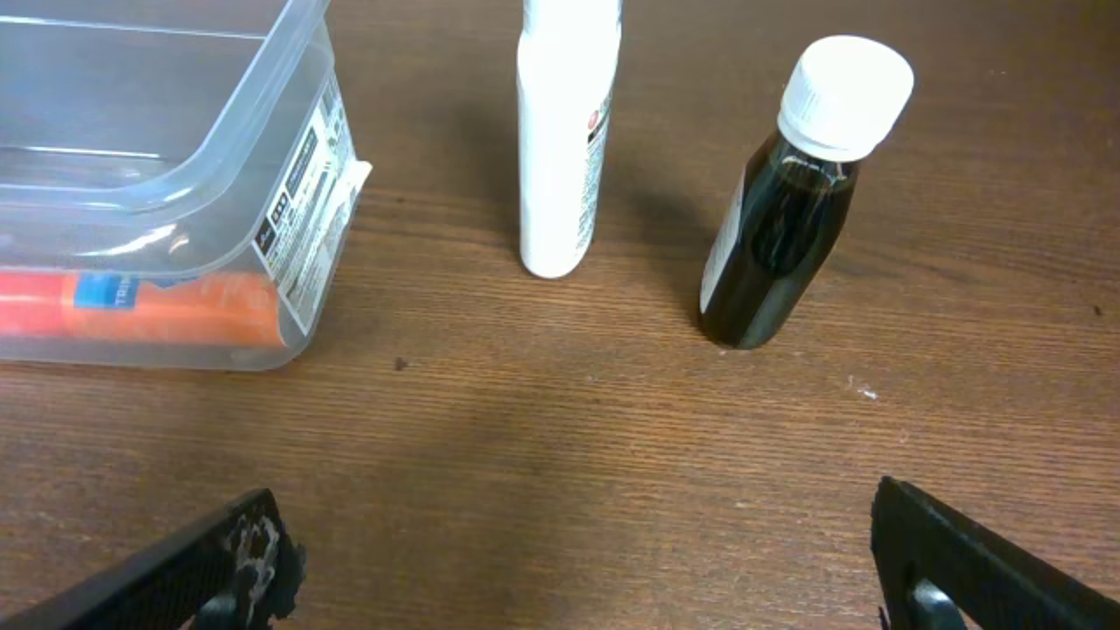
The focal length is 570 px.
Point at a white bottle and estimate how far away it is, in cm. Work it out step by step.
Location: (573, 102)
Edges: (520, 139), (606, 139)
Apparent span = 606 - 520 = 86 px
True span ≈ 2.9 cm
Distance from the camera = focal length × true span / apparent span = 570 × 2.9 / 86 = 19.2 cm
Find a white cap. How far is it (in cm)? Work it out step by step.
Location: (849, 88)
Edges: (814, 156), (872, 40)
Apparent span = √((872 - 814)² + (156 - 40)²) = 130 px
True span ≈ 3.4 cm
Distance from the camera = focal length × true span / apparent span = 570 × 3.4 / 130 = 14.9 cm
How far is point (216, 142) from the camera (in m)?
0.139
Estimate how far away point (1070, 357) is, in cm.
23.4
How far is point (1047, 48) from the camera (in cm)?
37.0
